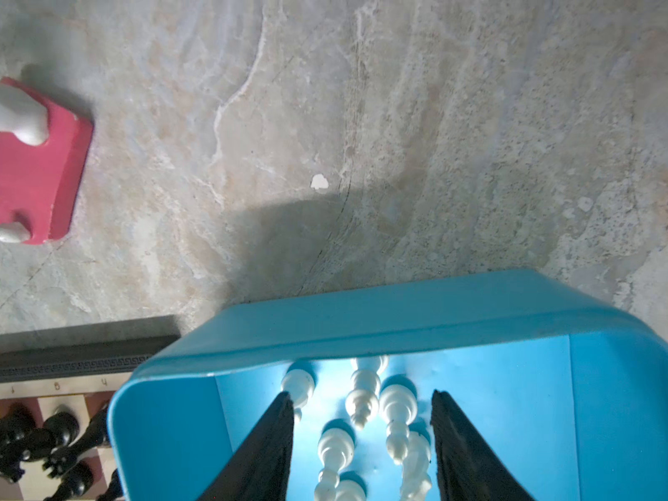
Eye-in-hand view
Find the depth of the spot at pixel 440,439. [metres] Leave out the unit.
0.080
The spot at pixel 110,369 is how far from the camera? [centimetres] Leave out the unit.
16.3
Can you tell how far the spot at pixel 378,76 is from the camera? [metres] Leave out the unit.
0.127
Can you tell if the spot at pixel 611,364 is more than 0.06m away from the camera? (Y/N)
Y
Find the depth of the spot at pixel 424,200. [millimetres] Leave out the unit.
130
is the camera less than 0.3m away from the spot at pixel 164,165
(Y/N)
Y
